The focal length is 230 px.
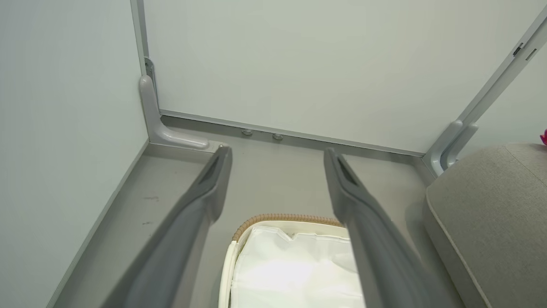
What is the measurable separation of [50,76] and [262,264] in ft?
1.442

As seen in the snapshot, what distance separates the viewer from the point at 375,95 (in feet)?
2.195

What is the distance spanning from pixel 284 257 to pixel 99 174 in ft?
1.260

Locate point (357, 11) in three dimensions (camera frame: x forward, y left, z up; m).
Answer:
(0.512, -0.198, 0.336)

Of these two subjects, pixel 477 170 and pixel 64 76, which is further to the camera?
pixel 477 170

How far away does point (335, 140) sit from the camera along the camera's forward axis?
0.789 meters

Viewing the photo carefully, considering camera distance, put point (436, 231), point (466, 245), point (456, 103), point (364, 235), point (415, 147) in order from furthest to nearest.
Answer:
1. point (415, 147)
2. point (456, 103)
3. point (436, 231)
4. point (466, 245)
5. point (364, 235)

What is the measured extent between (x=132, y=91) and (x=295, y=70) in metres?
0.398

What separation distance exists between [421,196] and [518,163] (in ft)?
1.196

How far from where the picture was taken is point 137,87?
1.572ft

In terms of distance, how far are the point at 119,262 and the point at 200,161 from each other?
315 millimetres

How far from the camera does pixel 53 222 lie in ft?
1.010

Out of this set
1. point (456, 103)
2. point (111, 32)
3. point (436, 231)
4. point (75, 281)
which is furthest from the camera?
point (456, 103)

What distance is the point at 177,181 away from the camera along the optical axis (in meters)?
0.619

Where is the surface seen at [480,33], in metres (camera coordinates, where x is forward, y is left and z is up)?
(0.550, -0.536, 0.311)

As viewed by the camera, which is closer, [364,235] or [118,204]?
[364,235]

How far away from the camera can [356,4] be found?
0.503 meters

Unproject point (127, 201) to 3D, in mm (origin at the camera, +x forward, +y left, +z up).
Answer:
(549, 355, -116)

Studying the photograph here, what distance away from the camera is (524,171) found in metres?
0.425

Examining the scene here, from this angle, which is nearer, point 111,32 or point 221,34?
point 111,32

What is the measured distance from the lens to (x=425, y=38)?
55.9cm

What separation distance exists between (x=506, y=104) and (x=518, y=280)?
58.9 centimetres

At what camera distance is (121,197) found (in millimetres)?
554
